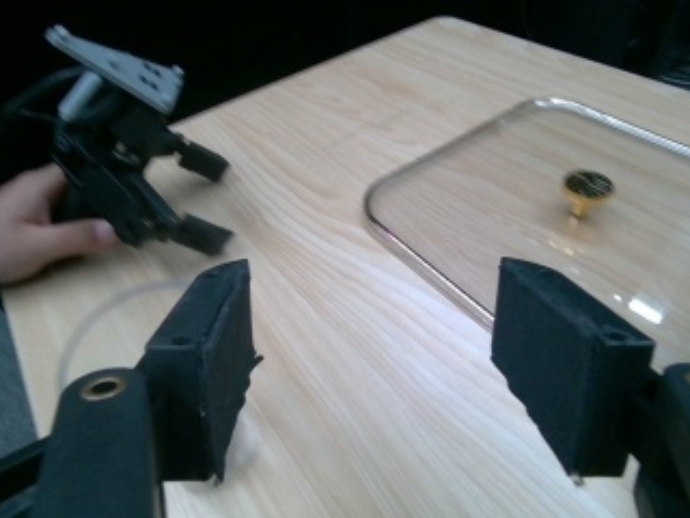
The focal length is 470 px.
Q1. What's the depth of point (376, 134) in this frame in mm? Answer in a sentence.
A1. The distance from the camera to point (376, 134) is 448 mm.

Q2. Depth comparison between point (369, 126) and point (449, 262): which is farther? Answer in a sentence.
A2. Of point (369, 126) and point (449, 262), the one farther from the camera is point (369, 126).

Q3. What's the z-distance of point (505, 285) from the camera in mm? Answer in a sentence.
A3. Point (505, 285) sits 96 mm from the camera.

Q4. Can you tell me which is farther away, point (367, 495) or point (425, 61)? Answer in a sentence.
A4. Measured from the camera, the farther of point (367, 495) and point (425, 61) is point (425, 61).

Q5. For this image, determine the depth of point (205, 452). In mm, please. Answer in a sentence.
A5. Along the camera's viewing axis, point (205, 452) is 71 mm out.

